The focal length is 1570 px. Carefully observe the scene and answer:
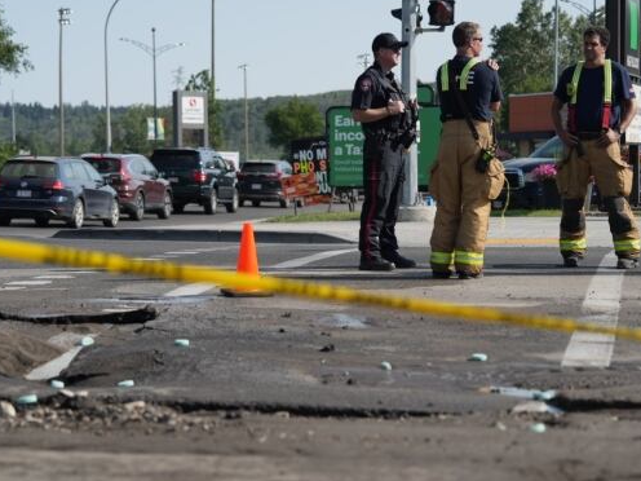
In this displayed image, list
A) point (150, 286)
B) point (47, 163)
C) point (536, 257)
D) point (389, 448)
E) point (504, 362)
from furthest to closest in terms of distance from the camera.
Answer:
point (47, 163)
point (536, 257)
point (150, 286)
point (504, 362)
point (389, 448)

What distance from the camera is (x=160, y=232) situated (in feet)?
69.5

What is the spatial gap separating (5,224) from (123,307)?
68.9 feet

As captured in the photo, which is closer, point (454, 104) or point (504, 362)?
point (504, 362)

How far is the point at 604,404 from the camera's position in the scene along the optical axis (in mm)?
6429

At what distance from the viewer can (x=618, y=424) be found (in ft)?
19.7

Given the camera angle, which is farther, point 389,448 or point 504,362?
point 504,362

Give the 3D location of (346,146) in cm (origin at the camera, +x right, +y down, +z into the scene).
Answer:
(48, -170, 2841)

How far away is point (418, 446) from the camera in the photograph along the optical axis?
5548 millimetres

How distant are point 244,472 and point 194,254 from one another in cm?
1194

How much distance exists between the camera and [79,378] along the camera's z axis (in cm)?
734

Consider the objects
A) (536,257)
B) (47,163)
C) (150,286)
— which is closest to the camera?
(150,286)

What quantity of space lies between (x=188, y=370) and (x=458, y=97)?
5.42m

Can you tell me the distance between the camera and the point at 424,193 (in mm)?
29915

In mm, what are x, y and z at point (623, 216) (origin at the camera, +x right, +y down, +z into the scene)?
(2499, -197, 12898)

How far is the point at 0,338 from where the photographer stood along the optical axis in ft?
28.2

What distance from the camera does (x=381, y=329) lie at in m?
9.11

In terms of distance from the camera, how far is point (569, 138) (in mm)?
12918

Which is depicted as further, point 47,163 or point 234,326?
point 47,163

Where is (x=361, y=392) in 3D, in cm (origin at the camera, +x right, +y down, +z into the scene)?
(17, 64, 665)

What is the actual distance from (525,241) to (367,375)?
10.8 m

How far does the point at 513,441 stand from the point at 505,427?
301mm

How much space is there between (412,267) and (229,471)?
8.64 m
